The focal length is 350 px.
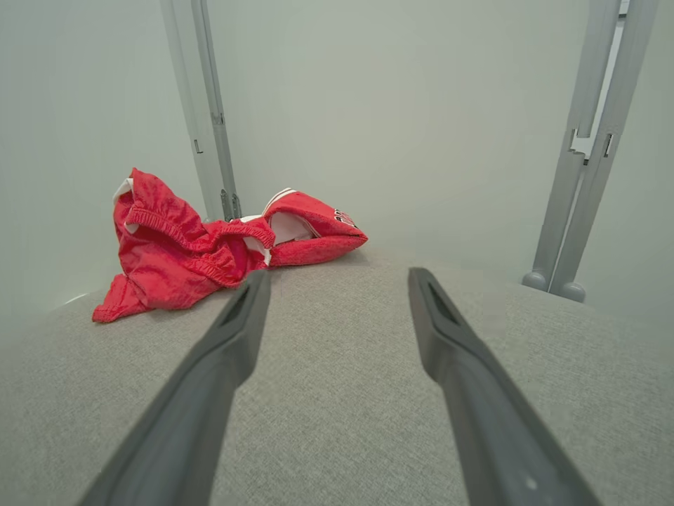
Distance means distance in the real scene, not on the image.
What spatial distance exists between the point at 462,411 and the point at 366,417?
0.649ft

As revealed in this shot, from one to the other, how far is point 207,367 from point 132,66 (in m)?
0.922

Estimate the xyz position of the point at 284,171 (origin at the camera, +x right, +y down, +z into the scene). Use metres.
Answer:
(-0.158, -0.246, 1.044)

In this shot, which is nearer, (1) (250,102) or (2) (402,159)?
(2) (402,159)

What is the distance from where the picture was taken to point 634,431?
9.06 inches

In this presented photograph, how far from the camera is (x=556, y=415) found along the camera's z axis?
0.800 feet

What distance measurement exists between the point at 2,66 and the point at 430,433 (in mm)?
909

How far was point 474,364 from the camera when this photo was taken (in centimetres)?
7.5

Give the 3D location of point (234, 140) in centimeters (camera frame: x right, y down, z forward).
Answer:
(-34.5, -37.9, 115.1)

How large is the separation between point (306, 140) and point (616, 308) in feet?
2.533

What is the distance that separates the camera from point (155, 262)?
373mm

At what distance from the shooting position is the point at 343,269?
1.456 ft

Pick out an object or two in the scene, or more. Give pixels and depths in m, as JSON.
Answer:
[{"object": "grey post", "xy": [585, 147], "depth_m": 0.558}]

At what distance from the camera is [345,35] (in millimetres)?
751

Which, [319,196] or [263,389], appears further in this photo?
[319,196]

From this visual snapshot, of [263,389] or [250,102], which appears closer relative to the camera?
[263,389]

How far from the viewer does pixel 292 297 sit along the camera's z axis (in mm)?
388

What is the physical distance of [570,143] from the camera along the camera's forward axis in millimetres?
570
